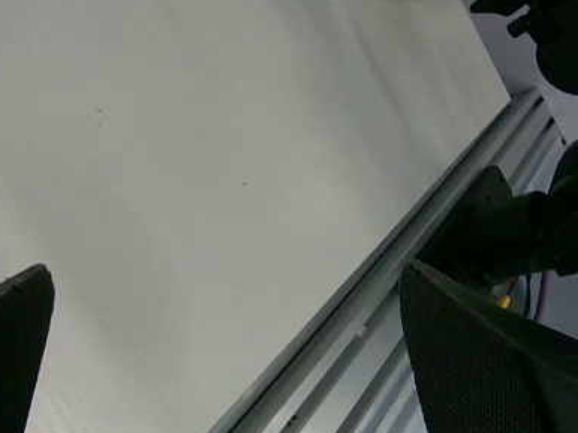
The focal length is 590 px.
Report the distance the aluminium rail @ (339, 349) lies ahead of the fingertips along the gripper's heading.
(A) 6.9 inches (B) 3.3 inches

B

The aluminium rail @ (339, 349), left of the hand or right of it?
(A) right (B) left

A

